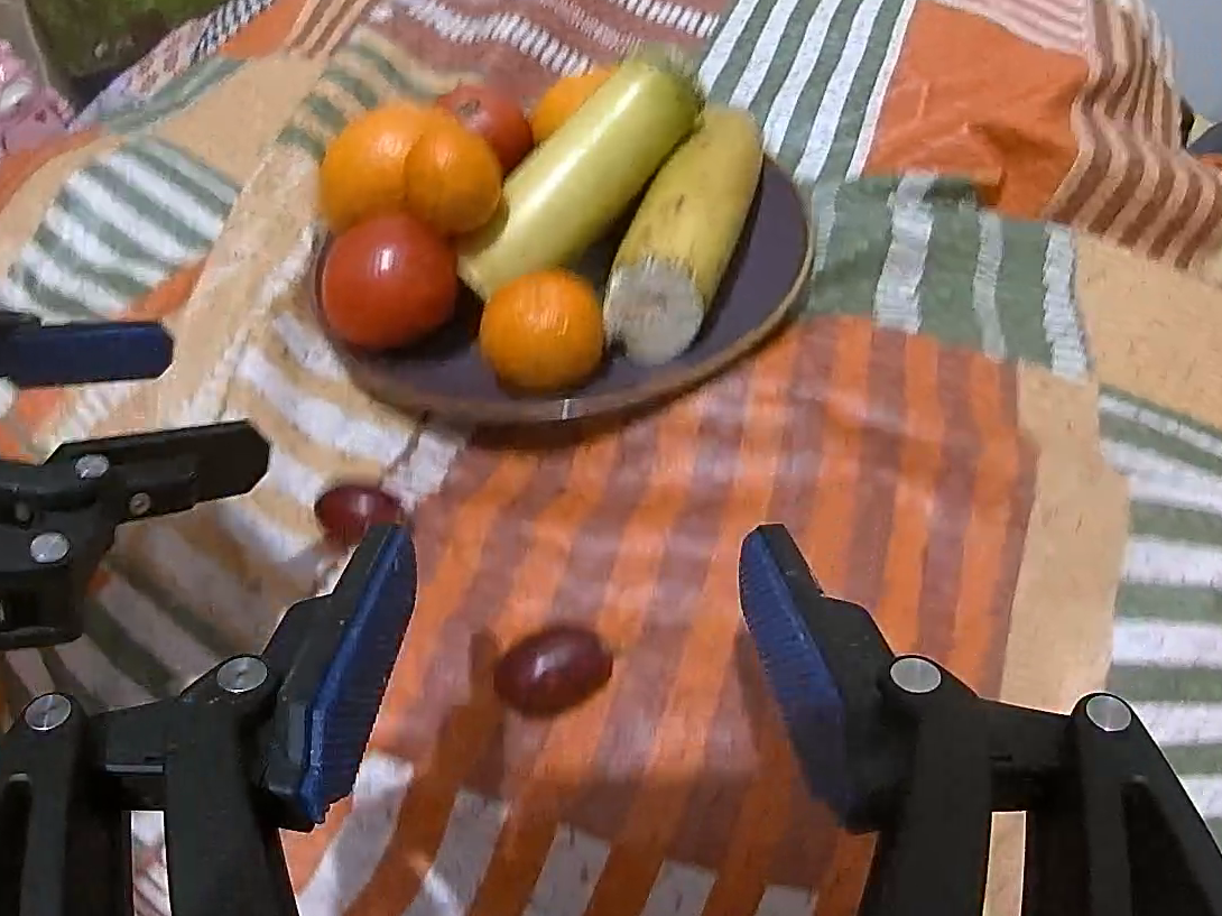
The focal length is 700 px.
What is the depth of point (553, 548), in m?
0.184
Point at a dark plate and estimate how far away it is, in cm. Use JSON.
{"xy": [440, 375], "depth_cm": 22.2}
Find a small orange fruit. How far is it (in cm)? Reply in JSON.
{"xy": [453, 167], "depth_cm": 19.9}
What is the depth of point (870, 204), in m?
0.247
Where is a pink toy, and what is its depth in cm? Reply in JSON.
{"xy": [22, 107], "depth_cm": 65.9}
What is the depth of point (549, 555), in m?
0.183
